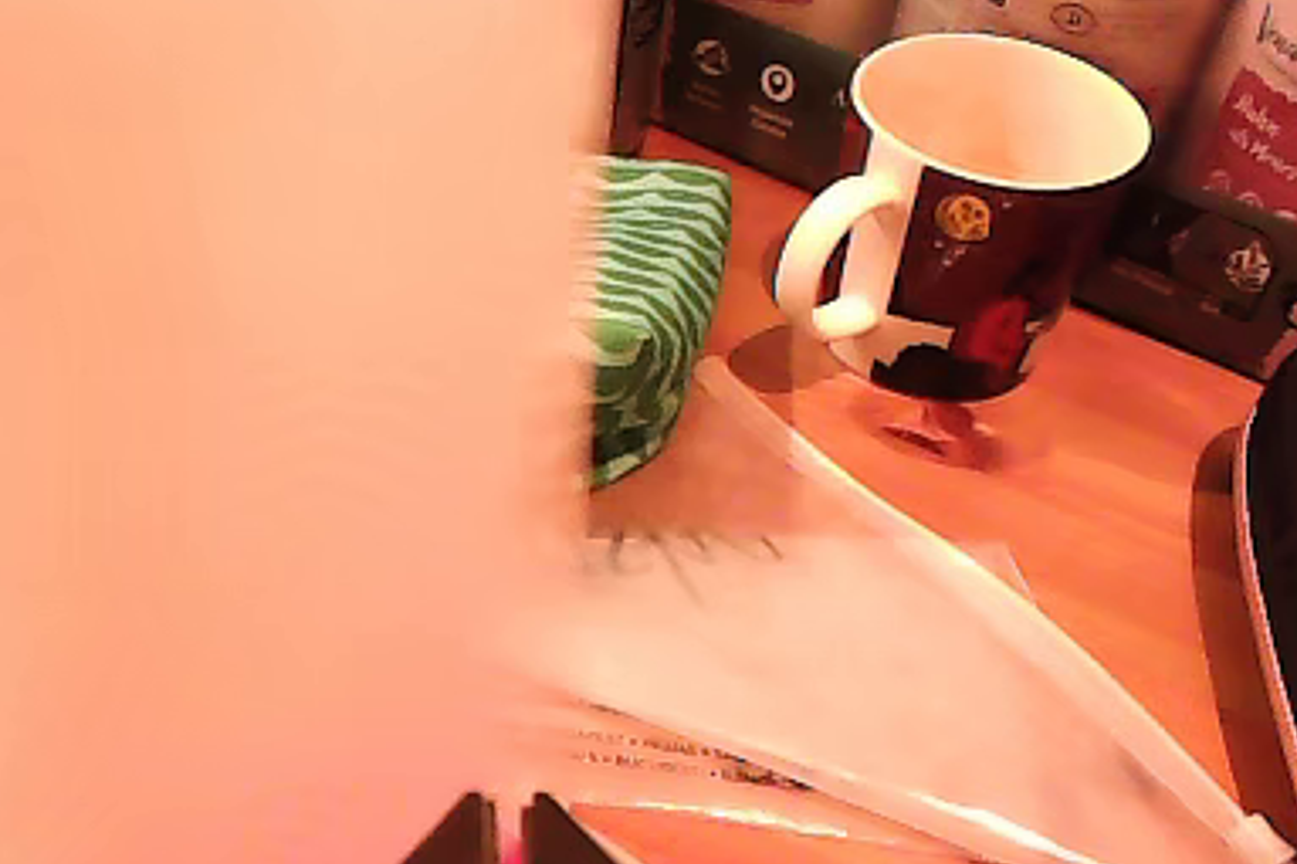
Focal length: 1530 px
> Quick check: the mug seen at column 929, row 265 wider than 3cm?
[A] Yes
[B] No
A
> Longest side of the mug seen at column 929, row 265 — how long?
[A] 10.7cm
[B] 6.4cm
A
